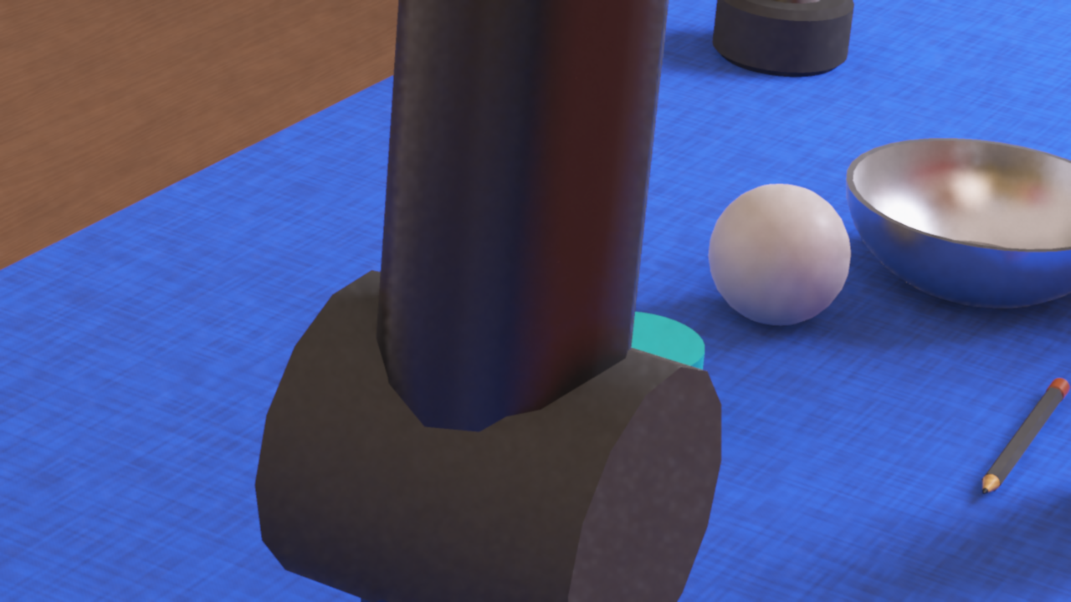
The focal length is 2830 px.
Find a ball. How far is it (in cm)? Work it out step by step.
Position in the image: (779, 254)
Edges: (723, 212), (835, 296)
Span in pixels = sqrt((835 - 723)^2 + (296 - 212)^2) = 140 px
Real span ≈ 5.6 cm
Distance = focal length * real span / span in pixels = 2830 * 5.6 / 140 = 113.2 cm
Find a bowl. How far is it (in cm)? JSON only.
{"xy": [966, 210], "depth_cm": 123.0}
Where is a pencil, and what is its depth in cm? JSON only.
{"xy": [1025, 435], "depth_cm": 105.4}
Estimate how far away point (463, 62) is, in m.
0.706
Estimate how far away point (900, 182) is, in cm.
122.3
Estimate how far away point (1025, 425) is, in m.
1.062
